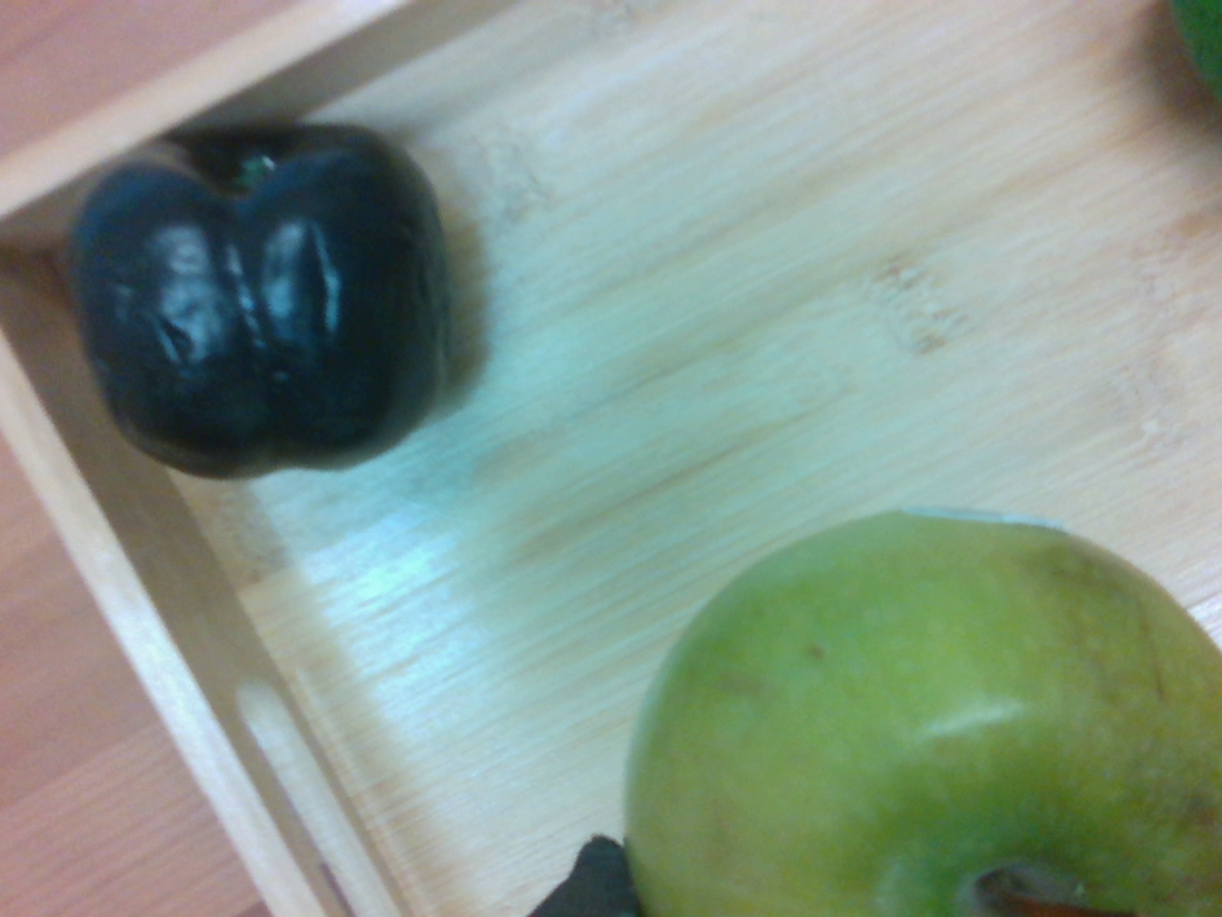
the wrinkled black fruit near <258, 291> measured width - 0.058 m
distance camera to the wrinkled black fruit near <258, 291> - 0.174 m
